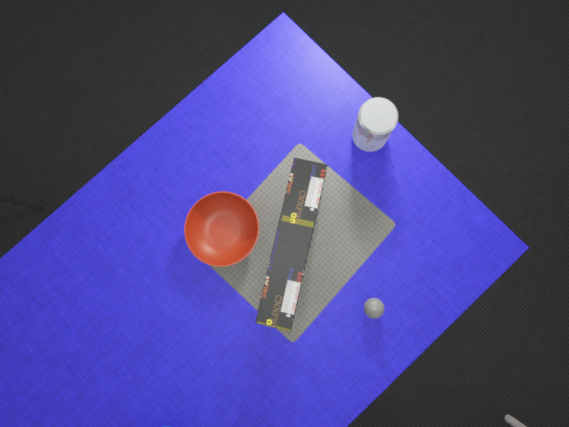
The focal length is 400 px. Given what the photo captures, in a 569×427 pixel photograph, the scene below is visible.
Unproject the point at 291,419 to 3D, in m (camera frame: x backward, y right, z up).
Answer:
(-0.774, 0.013, -0.397)

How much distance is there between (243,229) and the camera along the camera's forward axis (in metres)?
0.831

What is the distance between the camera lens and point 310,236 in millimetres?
631

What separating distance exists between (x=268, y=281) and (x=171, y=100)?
1423mm

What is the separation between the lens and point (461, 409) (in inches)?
61.04

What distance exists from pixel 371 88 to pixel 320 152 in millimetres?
1057

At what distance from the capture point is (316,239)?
0.825 m

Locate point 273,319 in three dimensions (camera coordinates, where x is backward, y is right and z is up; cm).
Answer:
(-61.4, -1.7, -16.2)

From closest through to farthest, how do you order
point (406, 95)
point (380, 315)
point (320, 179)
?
point (320, 179) < point (380, 315) < point (406, 95)

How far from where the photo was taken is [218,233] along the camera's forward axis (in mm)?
833

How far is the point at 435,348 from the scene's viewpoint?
62.61 inches

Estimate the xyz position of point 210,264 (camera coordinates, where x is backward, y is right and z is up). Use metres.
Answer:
(-0.789, -0.146, -0.101)

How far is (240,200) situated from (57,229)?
1.318 ft

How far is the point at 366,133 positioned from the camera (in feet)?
2.484

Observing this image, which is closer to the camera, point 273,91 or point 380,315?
point 380,315

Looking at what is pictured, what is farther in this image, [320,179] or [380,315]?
[380,315]

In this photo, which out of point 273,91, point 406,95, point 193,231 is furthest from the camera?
point 406,95

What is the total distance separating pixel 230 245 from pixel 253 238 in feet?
0.186

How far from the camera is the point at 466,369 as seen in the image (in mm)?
1572

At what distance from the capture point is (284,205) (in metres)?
0.641

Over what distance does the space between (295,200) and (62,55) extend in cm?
177.3

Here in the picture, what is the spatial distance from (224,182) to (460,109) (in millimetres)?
1312

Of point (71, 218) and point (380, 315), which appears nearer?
point (380, 315)
